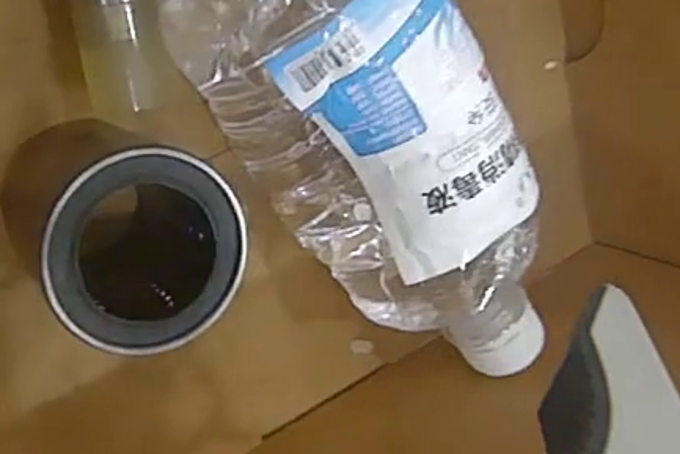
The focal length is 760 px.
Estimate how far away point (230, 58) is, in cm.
20.5
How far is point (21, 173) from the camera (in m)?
0.210
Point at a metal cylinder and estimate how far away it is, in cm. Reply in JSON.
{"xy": [135, 245], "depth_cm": 20.8}
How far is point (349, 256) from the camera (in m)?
0.242
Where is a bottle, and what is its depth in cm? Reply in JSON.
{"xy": [338, 66], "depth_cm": 19.9}
